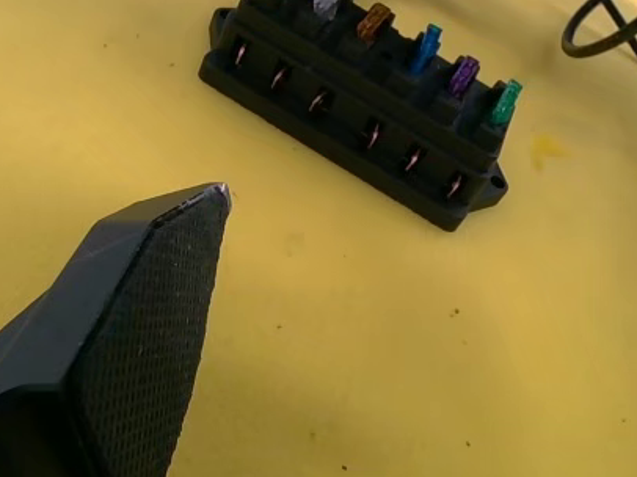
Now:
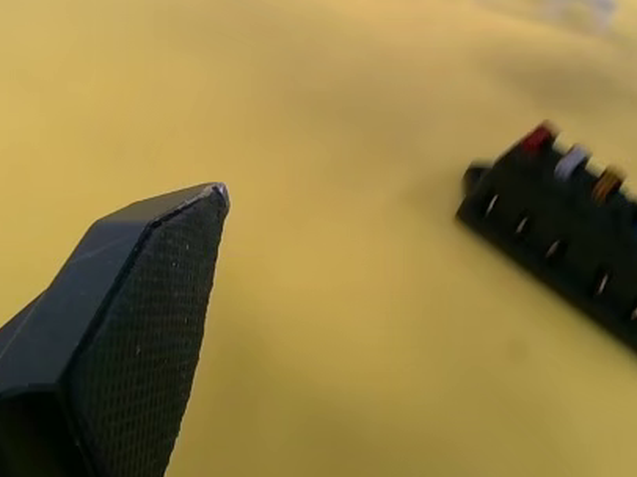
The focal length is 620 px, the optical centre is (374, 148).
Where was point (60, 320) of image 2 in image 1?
on the gripper
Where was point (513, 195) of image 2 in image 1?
[266, 41]
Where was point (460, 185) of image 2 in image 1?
[205, 35]
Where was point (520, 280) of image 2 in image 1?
[282, 142]
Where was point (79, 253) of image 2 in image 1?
on the gripper
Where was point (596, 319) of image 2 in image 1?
[370, 177]
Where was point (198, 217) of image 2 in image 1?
on the gripper
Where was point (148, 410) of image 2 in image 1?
on the gripper
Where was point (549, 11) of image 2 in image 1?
out of view
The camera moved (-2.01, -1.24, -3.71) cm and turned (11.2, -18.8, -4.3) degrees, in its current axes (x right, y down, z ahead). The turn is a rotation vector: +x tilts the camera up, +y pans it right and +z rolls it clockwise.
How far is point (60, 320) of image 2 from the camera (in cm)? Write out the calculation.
In image 1: it moves with the camera, so can't triangulate
Depth by eye ≈ 6.1 cm
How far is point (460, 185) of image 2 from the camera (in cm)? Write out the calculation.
In image 1: (205, 35)
Lens distortion: small
Corrected for the turn = (205, 35) rotated by (-11.2, 18.8, 4.3) degrees = (418, 156)
Disparity in x = 418 - 460 = -42 px
Pixels from centre = 418 - 374 = 44 px
Depth = (focal length * move right - pixels from centre * move ahead) / disparity = (620 * (-2.01) - 44 * (-3.71)) / (-42) = (-1246.2 - (-163.24)) / (-42) = -1082.96 / (-42) = 25.8 cm
